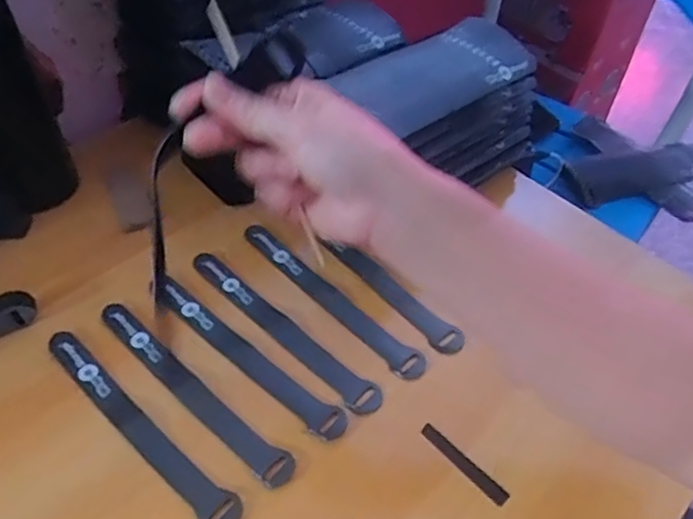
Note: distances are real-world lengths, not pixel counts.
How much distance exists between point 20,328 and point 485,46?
0.451 m

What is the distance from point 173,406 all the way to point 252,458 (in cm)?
7.1

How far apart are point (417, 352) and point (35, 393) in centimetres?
27.7

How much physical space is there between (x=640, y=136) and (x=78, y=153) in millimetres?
1644

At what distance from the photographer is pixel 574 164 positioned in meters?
0.780

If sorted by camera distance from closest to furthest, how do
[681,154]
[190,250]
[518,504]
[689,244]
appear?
[518,504]
[190,250]
[681,154]
[689,244]

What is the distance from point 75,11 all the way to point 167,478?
46.2cm

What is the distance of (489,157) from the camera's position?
592 millimetres

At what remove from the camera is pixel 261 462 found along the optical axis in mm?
415

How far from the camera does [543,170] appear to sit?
807 mm

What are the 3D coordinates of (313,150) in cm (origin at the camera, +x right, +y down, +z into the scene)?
(-1.6, -5.3, 30.2)

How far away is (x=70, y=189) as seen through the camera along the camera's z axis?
0.604 m

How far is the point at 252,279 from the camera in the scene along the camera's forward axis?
522 mm

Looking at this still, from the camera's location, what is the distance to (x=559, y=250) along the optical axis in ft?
1.061

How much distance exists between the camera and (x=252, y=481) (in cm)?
40.6

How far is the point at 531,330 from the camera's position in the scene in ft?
1.064

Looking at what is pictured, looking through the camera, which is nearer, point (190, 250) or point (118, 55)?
point (190, 250)

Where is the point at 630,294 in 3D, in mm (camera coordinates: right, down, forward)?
(151, 18, 324)

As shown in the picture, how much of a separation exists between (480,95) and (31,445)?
428 millimetres

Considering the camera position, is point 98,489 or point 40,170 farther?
point 40,170

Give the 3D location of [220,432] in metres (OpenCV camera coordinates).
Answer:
(-0.086, 0.119, 0.433)

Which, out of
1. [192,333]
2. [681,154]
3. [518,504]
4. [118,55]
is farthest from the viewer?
[681,154]
